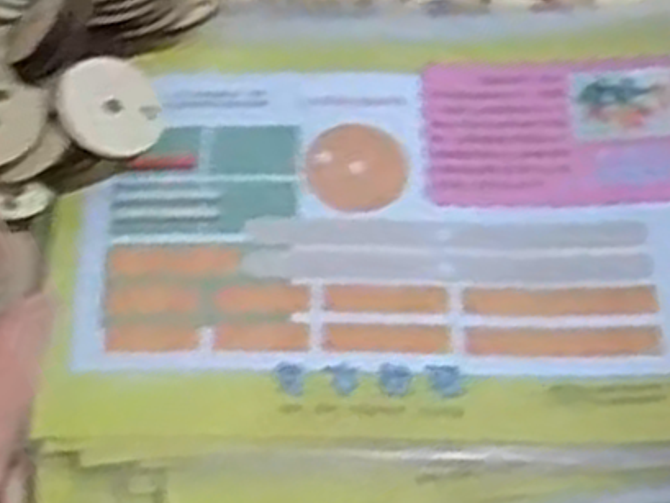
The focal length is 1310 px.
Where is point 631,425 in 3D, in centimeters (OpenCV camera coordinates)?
(8.5, 5.0, 38.1)

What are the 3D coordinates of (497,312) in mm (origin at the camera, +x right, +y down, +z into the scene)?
(49, 19, 401)

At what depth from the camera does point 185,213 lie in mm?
413

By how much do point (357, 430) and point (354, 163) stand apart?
0.09 m

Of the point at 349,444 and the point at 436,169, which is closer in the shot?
the point at 349,444

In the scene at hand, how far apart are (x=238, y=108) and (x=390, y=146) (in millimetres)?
51

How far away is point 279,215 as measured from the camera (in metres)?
0.41

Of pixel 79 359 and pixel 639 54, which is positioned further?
pixel 639 54

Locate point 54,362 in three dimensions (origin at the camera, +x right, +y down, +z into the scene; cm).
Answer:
(-8.3, 3.3, 38.2)

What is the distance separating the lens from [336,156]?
0.42 metres

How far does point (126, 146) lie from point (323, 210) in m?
0.07

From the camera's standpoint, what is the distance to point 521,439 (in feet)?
1.24

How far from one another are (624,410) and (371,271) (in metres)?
0.09

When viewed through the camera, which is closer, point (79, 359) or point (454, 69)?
point (79, 359)

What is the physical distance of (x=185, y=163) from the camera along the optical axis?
42.1cm

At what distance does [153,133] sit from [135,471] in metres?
0.11

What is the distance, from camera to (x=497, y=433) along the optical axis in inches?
14.95

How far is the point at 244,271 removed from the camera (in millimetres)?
403

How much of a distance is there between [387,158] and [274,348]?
7.7cm

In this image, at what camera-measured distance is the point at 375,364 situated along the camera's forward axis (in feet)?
1.27

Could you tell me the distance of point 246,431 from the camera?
377 mm
